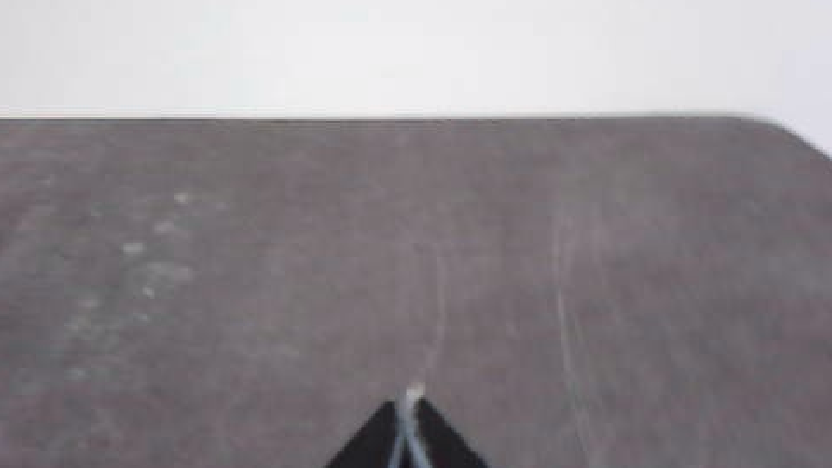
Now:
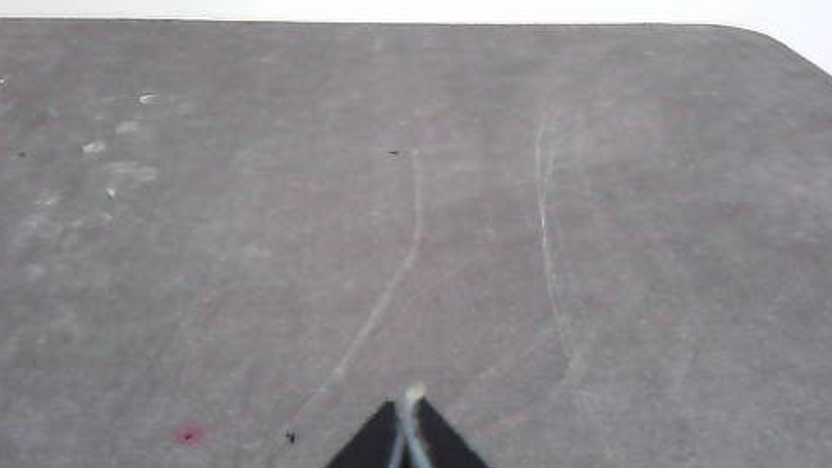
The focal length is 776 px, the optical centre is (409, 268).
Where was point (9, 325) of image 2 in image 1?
[53, 430]
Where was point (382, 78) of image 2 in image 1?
[405, 173]
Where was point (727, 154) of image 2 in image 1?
[741, 246]
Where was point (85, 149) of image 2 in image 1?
[125, 249]
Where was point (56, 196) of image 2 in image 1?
[97, 297]
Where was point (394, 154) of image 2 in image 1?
[417, 250]
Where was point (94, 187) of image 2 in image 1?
[132, 288]
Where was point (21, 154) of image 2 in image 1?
[65, 256]
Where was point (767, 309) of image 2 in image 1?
[782, 408]
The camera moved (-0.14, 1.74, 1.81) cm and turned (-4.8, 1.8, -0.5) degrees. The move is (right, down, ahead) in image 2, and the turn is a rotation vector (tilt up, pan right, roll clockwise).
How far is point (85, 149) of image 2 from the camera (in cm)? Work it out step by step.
In image 1: (125, 249)
Lens distortion: small
With the camera's turn undone = (125, 249) rotated by (4.8, -1.8, 0.5) degrees = (96, 180)
Shift in y = 180 − 149 = 31 px
Pixels from centre = 180 − 268 = -88 px
Depth = (focal length × move down − pixels from centre × move ahead) ÷ shift = (776 × 1.74 − (-88) × 1.81) ÷ 31 = (1350.24 − (-159.28)) ÷ 31 = 1509.52 ÷ 31 = 48.7 cm
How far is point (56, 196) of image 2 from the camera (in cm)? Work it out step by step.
In image 1: (97, 297)
Lens distortion: small
With the camera's turn undone = (97, 297) rotated by (4.8, -1.8, 0.5) degrees = (68, 229)
Shift in y = 229 − 196 = 33 px
Pixels from centre = 229 − 268 = -39 px
Depth = (focal length × move down − pixels from centre × move ahead) ÷ shift = (776 × 1.74 − (-39) × 1.81) ÷ 33 = (1350.24 − (-70.59)) ÷ 33 = 1420.83 ÷ 33 = 43.1 cm
